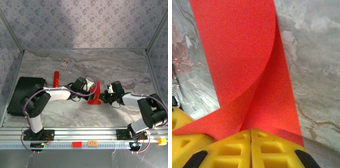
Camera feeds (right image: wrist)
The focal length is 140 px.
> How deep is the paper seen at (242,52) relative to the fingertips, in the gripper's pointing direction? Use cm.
3.5 cm.
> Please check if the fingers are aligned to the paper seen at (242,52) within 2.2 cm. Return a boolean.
False
